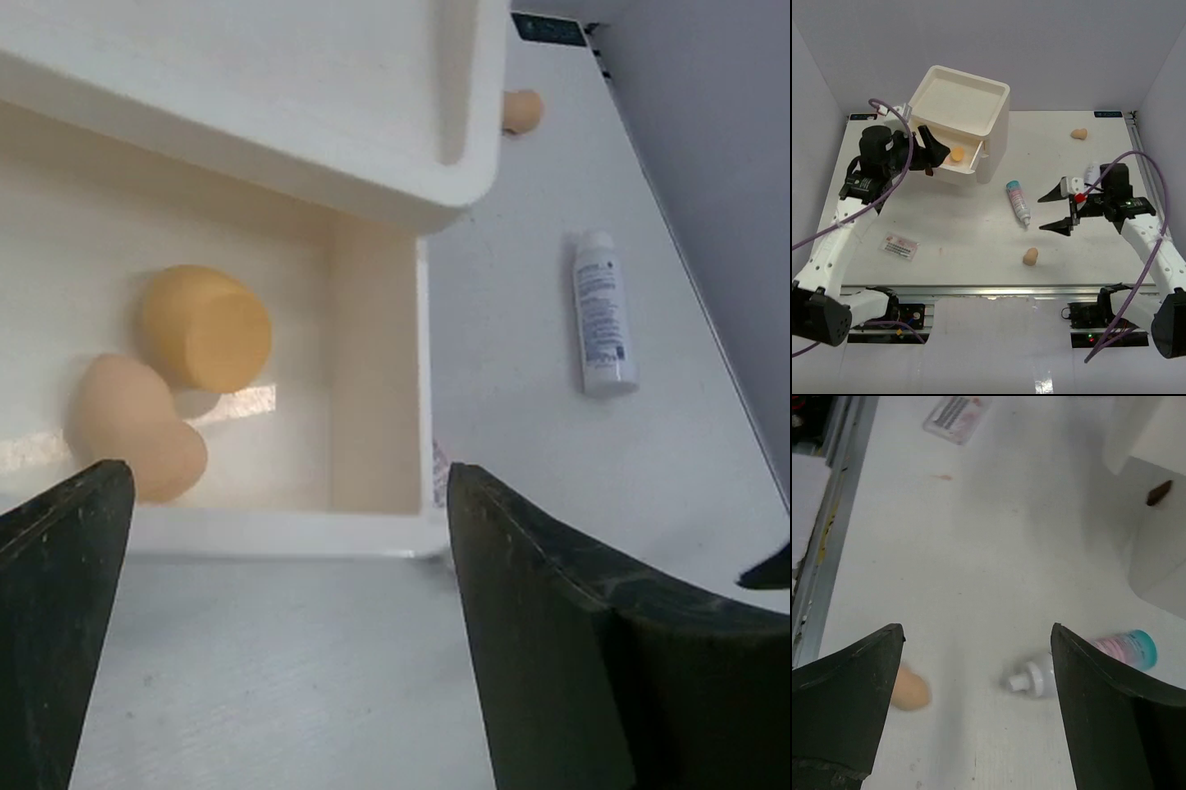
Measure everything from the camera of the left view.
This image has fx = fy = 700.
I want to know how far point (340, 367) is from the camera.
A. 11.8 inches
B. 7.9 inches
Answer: A
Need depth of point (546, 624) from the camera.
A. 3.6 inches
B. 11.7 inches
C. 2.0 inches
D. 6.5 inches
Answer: A
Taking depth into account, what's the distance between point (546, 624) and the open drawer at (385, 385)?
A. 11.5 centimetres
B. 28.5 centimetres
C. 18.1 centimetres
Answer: C
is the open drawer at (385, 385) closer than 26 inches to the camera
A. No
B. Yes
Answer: B
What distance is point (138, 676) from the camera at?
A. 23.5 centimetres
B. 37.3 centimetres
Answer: B
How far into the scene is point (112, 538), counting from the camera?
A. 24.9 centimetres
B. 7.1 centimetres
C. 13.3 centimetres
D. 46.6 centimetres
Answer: C
